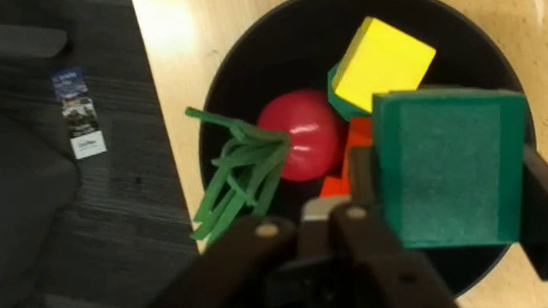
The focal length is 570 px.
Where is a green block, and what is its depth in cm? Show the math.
Location: (448, 133)
Opposite edges: (449, 88), (454, 245)
Span in pixels = √((454 − 449)² + (245 − 88)²) = 157 px
True span ≈ 4.2 cm
Depth = focal length × true span / span in pixels = 570 × 4.2 / 157 = 15.2 cm
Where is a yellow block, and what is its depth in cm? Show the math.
Location: (387, 59)
Opposite edges: (361, 108), (401, 32)
Span in pixels = √((401 − 361)² + (108 − 32)²) = 86 px
True span ≈ 4.0 cm
Depth = focal length × true span / span in pixels = 570 × 4.0 / 86 = 26.5 cm
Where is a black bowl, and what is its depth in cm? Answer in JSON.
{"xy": [280, 59], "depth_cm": 31.9}
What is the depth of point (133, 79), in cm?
132.6
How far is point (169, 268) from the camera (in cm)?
138.2
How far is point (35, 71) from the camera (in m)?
1.387
